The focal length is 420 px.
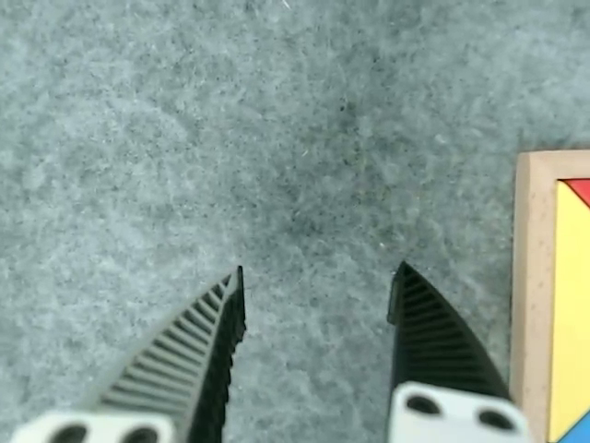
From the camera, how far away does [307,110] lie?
149 millimetres

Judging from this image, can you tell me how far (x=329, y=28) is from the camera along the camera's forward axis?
147 millimetres

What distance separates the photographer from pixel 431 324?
0.322 feet

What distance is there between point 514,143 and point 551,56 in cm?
3.4

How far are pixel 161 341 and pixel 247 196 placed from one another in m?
0.070

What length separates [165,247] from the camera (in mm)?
151

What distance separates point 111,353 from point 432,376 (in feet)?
0.395

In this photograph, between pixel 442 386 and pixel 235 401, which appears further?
pixel 235 401

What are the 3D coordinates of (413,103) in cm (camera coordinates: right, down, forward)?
(4.3, -4.2, 15.0)

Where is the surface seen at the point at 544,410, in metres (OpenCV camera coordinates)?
(0.092, 0.070, 0.153)

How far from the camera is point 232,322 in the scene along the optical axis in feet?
0.353

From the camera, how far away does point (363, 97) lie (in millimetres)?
149

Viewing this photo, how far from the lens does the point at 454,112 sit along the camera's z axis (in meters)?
0.151

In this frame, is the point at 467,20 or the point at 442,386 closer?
the point at 442,386

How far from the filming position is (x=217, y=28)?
14.6cm

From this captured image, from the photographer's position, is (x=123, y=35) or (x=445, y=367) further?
(x=123, y=35)

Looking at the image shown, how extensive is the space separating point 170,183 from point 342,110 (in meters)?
0.067

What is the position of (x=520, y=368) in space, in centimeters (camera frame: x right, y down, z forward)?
(8.4, 5.5, 15.5)

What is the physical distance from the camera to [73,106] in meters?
0.147

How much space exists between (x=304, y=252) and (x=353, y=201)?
2.6cm

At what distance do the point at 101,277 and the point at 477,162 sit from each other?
0.143m
